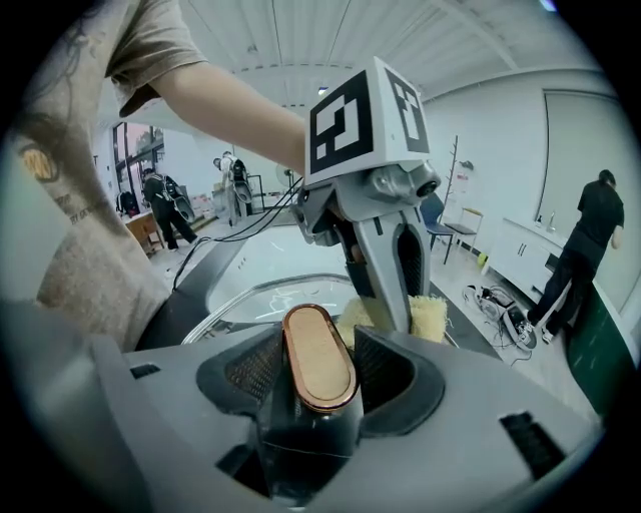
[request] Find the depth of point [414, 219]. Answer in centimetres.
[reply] 13.0 centimetres.
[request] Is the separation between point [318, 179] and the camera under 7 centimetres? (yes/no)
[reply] No.
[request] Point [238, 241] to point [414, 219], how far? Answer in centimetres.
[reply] 46.4 centimetres.
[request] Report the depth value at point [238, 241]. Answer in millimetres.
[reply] 440 millimetres.
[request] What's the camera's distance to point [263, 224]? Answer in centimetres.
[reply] 57.9 centimetres.
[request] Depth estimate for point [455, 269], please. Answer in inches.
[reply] 59.2 inches.
